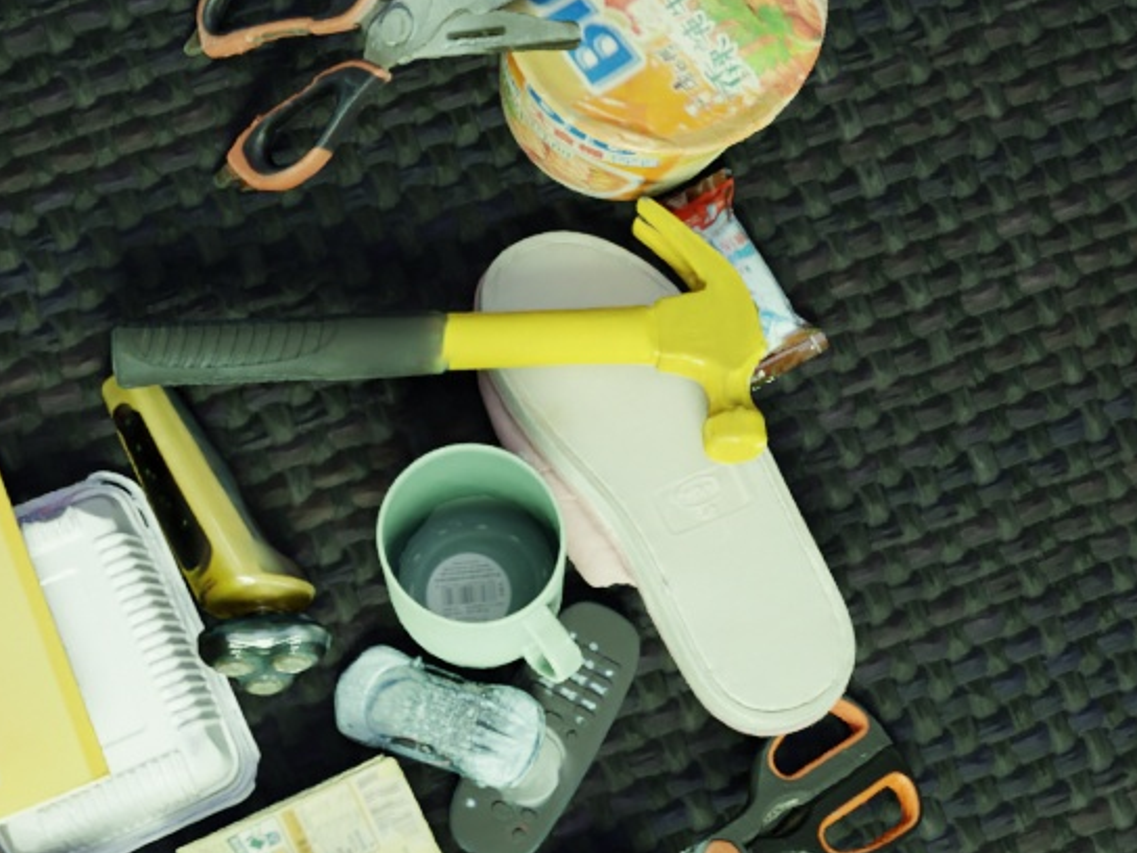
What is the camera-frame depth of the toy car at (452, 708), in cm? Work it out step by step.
Edges: (338, 679), (539, 748)
Actual size across the line of sight ≈ 10.1 cm
Size in the image = √((539 − 338)² + (748 − 679)²) = 213 px
Focal length ≈ 1920 px
Distance = focal length × actual size / size in the image = 1920 × 10.1 / 213 = 91.0 cm
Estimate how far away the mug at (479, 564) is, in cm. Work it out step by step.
Edges: (477, 444), (477, 669)
Actual size across the line of sight ≈ 10.3 cm
Size in the image = 669 − 444 = 225 px
Distance = focal length × actual size / size in the image = 1920 × 10.3 / 225 = 87.9 cm
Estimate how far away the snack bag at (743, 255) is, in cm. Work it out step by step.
Edges: (698, 181), (796, 369)
Actual size across the line of sight ≈ 10.5 cm
Size in the image = √((796 − 698)² + (369 − 181)²) = 212 px
Distance = focal length × actual size / size in the image = 1920 × 10.5 / 212 = 95.1 cm
